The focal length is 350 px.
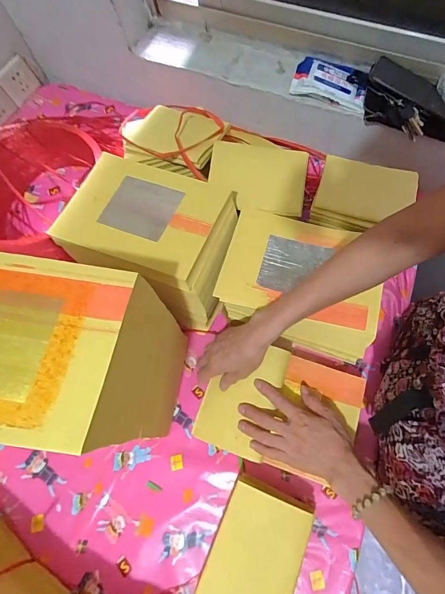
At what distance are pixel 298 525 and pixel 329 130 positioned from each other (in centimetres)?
67.3

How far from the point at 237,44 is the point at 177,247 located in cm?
50.8

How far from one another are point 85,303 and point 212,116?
17.62 inches

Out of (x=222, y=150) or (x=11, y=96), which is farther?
(x=11, y=96)

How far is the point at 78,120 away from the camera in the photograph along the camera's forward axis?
2.767ft

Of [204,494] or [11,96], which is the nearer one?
[204,494]

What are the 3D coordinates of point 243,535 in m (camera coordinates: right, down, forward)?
(0.034, 0.309, 0.503)

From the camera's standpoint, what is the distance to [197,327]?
0.656 metres

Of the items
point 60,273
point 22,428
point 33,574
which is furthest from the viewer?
point 33,574

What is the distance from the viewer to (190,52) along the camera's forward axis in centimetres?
71.6

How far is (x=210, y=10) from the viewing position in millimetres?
674

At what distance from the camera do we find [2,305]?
362mm

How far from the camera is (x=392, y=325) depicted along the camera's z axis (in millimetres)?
601

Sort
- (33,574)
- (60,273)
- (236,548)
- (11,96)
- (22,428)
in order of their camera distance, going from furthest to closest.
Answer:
(11,96) → (33,574) → (236,548) → (60,273) → (22,428)

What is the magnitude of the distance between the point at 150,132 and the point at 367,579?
1376mm

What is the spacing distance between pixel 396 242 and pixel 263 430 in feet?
1.049

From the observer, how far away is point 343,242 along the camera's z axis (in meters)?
0.534

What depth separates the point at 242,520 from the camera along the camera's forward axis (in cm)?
50.6

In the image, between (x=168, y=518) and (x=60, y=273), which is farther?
(x=168, y=518)

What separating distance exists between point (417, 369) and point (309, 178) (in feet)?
1.509

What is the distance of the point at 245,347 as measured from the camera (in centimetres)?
47.8

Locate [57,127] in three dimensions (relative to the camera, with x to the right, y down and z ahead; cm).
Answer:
(-31.2, -33.3, 69.0)

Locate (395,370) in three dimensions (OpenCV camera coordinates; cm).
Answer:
(23.6, 9.7, 45.8)
